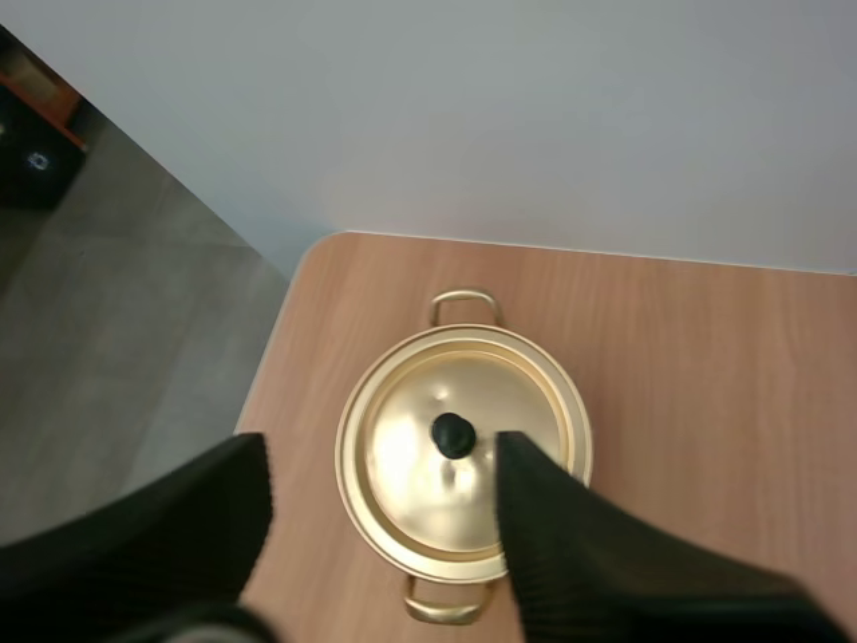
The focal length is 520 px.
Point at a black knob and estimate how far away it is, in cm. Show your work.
Location: (454, 434)
Endpoints: (431, 436), (476, 436)
Size in pixels = 476 - 431 = 45 px
Actual size ≈ 2.8 cm
Distance = focal length * actual size / size in pixels = 520 * 2.8 / 45 = 32.4 cm
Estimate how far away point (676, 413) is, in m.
0.39
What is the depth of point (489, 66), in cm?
30.3
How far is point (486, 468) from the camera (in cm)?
33.4
